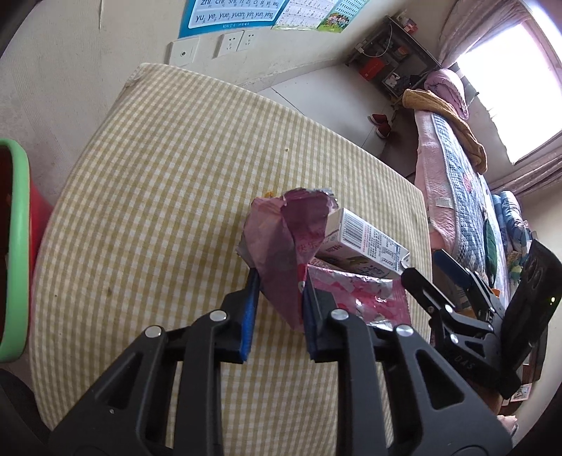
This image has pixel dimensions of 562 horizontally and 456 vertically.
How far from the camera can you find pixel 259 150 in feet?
0.771

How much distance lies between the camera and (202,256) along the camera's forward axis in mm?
172

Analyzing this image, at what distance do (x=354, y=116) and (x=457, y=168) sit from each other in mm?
911

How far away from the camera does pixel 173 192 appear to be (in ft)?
0.584

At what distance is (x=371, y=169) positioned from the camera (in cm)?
32.3

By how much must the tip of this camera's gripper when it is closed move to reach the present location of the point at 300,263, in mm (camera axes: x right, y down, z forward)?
(11, -13, -24)

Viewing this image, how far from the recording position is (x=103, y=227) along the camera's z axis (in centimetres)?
13.8

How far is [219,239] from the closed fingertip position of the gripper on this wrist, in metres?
0.077

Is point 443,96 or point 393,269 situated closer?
point 393,269

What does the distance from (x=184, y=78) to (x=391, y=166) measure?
0.980m

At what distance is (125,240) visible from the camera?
0.145 meters

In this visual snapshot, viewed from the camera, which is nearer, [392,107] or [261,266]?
[261,266]

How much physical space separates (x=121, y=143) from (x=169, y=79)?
11.8 cm

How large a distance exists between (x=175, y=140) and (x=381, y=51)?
7.665 feet

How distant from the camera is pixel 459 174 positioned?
1.720ft

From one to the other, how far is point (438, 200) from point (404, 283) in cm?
44.2

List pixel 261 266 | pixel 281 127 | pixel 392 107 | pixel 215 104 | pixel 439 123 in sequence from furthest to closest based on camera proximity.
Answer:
1. pixel 392 107
2. pixel 439 123
3. pixel 281 127
4. pixel 215 104
5. pixel 261 266

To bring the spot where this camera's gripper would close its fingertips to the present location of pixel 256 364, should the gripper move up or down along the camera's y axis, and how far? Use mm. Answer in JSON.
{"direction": "down", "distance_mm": 93}

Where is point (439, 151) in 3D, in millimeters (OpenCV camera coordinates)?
(584, -250, 603)

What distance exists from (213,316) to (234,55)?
77.0 cm

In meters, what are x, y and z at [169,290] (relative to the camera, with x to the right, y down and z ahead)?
(-0.088, 0.057, 0.150)

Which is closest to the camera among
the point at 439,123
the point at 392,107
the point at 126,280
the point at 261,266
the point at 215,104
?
the point at 261,266

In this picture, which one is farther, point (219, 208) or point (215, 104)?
point (215, 104)

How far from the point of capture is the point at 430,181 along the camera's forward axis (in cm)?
52.8

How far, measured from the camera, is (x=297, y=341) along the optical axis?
18.2cm

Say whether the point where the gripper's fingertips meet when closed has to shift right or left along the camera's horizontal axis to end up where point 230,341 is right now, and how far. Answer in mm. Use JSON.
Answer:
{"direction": "left", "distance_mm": 17}

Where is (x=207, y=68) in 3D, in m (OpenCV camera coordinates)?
(-0.222, -0.465, 0.517)
